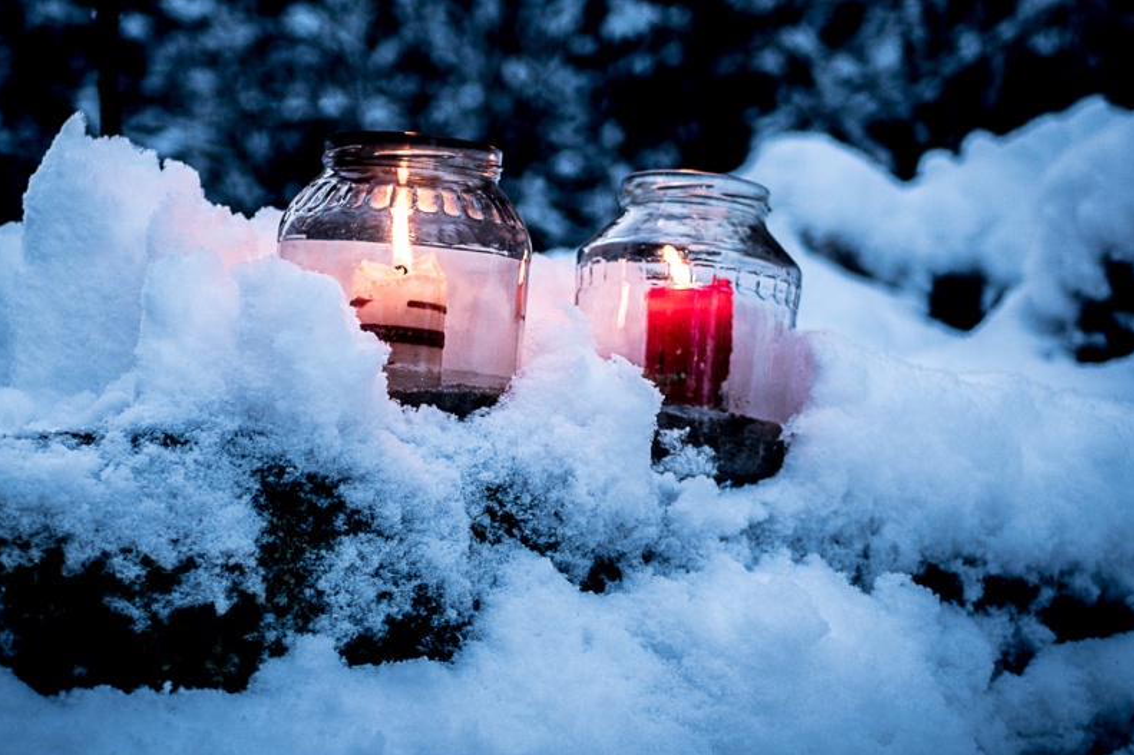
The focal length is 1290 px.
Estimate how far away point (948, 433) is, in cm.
53.4
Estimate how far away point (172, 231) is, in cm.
48.5
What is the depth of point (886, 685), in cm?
45.3
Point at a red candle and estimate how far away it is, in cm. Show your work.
Position in the image: (687, 335)
Endpoints: (675, 248), (691, 406)
Size in pixels = √((691 - 675)² + (406 - 248)²) = 159 px
Physical size ≈ 6.7 cm
Depth = focal length · physical size / size in pixels = 1290 · 6.7 / 159 = 54.4 cm
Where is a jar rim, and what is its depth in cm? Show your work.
Position in the image: (403, 141)
Endpoints: (327, 138), (501, 151)
Size in pixels = √((501 - 327)² + (151 - 138)²) = 174 px
Physical size ≈ 7.2 cm
Depth = focal length · physical size / size in pixels = 1290 · 7.2 / 174 = 53.4 cm
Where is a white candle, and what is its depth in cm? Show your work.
Position in the image: (403, 300)
Endpoints: (399, 171), (417, 381)
Size in pixels = √((417 - 399)² + (381 - 171)²) = 211 px
Physical size ≈ 8.2 cm
Depth = focal length · physical size / size in pixels = 1290 · 8.2 / 211 = 50.1 cm
